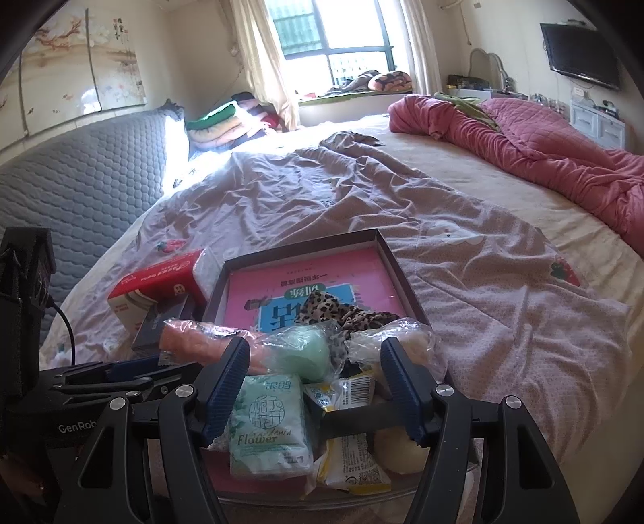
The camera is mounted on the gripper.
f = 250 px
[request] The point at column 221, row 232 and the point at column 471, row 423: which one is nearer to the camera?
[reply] point at column 471, row 423
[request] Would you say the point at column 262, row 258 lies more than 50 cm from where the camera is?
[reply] nope
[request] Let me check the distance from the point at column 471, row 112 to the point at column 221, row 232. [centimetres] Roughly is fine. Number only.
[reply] 101
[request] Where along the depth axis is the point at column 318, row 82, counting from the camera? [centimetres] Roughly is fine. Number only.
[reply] 267
